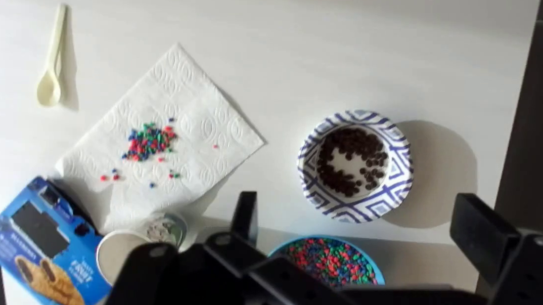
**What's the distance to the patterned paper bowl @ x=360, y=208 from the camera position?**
49 cm.

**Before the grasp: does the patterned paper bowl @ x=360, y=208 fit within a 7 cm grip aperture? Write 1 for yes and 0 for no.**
0

